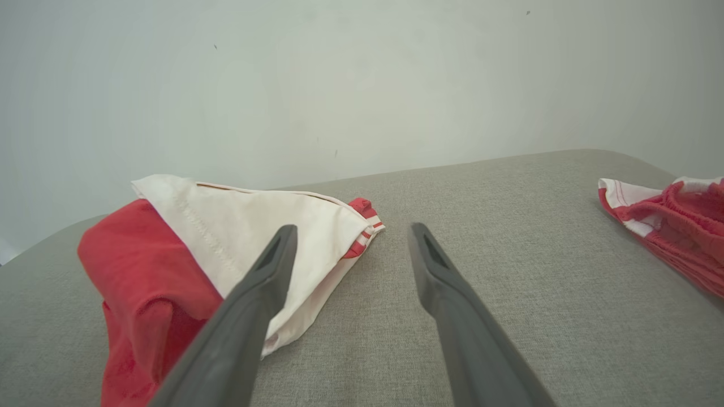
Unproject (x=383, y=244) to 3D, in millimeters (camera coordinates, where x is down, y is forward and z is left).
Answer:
(19, 279, -21)

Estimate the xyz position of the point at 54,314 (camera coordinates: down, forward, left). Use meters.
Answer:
(0.093, 0.271, 0.322)

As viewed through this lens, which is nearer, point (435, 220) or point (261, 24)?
point (435, 220)

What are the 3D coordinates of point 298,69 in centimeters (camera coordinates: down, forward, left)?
(-30.3, 53.5, 12.4)

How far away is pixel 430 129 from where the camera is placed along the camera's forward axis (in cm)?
57.4

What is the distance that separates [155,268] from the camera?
0.469ft

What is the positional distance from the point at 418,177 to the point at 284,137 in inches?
13.33

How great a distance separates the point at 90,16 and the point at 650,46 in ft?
3.48

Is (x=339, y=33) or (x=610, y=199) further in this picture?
(x=339, y=33)

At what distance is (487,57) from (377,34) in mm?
205

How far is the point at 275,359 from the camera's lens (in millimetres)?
197

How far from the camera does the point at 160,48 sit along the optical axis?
20.90 inches

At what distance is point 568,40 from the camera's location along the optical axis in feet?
1.56

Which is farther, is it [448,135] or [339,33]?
[448,135]

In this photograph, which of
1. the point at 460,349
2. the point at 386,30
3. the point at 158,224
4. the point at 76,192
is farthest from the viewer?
the point at 76,192

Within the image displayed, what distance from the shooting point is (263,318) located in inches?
3.11

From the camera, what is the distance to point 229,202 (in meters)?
0.19

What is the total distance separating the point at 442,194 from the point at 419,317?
190 millimetres

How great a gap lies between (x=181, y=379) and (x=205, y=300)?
0.11 metres

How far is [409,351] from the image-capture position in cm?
18.7

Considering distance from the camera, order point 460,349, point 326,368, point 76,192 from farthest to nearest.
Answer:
point 76,192 → point 326,368 → point 460,349

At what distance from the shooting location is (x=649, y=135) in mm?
542

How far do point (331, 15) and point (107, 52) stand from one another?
1.546ft
